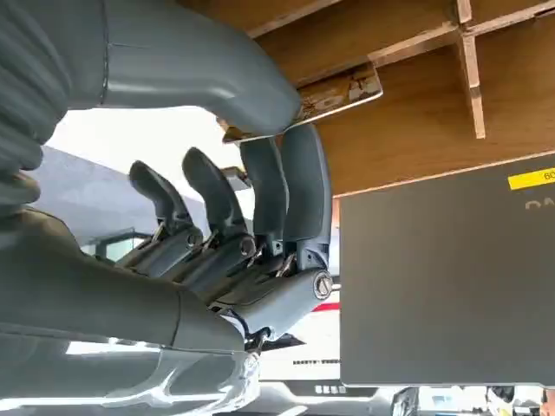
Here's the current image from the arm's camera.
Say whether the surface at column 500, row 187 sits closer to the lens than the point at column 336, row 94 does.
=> No
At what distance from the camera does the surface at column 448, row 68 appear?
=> 0.173 meters
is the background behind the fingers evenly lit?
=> no, part of it is blown out to bright white while other parts are darker.
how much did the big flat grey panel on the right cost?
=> i can't tell its price from a photo.
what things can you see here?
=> there's a dark grey robot hand, a thin flat piece held at its fingertips, a brown wooden surface with strips forming dividers, and a big grey panel with a yellow label.
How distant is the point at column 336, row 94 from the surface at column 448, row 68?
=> 0.073 meters
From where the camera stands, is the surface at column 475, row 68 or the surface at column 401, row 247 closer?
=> The surface at column 475, row 68
